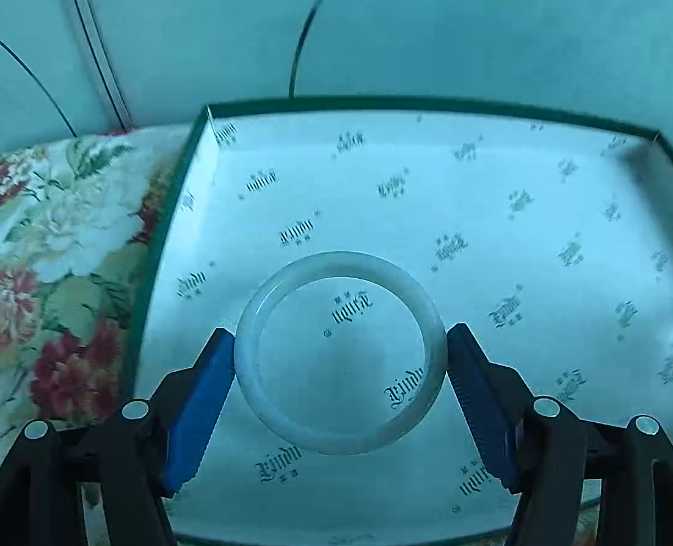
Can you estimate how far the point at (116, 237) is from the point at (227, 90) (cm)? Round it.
Approximately 15 cm.

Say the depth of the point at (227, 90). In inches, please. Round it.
Depth: 10 in.

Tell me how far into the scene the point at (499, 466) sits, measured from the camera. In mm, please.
Roughly 68 mm from the viewpoint.

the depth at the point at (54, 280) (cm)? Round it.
It's 17 cm away.

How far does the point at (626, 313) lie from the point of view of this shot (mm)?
Maybe 157 mm.

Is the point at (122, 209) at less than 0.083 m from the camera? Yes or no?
no

